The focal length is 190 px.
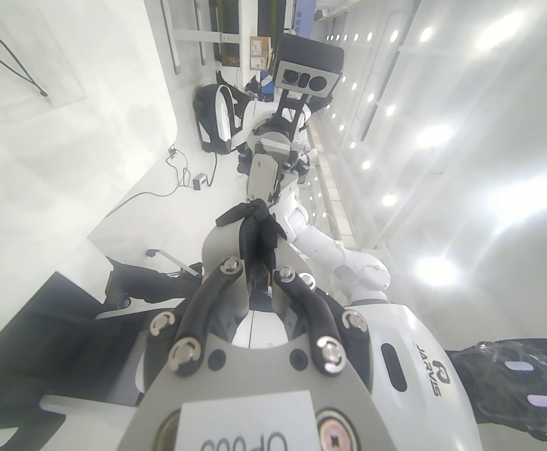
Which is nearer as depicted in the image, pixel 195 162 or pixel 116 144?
pixel 116 144

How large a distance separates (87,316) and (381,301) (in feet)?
2.829

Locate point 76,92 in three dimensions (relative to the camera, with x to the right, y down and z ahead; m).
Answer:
(-0.253, -0.178, 0.258)

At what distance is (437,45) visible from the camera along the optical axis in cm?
349.9

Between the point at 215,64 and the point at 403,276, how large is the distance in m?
5.497

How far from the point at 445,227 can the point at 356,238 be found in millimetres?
2062

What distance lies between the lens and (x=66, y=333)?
528 millimetres

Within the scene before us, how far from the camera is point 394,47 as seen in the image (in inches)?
167.95

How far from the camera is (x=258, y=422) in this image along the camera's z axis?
4.8cm

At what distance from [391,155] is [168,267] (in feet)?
17.125

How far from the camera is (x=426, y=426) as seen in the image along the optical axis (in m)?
0.291

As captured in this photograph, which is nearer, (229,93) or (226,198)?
(229,93)

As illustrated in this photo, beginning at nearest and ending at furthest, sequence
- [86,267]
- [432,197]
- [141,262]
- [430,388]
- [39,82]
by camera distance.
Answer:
[39,82] < [430,388] < [86,267] < [141,262] < [432,197]

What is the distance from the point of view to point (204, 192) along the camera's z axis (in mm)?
2507

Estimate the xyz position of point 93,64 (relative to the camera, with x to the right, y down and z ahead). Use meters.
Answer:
(-0.247, -0.233, 0.278)

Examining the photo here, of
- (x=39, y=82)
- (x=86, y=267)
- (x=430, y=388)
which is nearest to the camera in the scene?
(x=39, y=82)

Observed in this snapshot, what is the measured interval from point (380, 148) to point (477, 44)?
2069mm

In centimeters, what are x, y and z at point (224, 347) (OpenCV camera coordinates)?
(-1.3, 4.1, 6.3)

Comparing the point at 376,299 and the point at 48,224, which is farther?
the point at 376,299

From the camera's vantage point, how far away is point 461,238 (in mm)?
3407

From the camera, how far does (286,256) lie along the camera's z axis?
4.11 inches

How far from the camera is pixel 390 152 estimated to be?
4553 mm

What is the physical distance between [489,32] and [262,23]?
3.580 metres
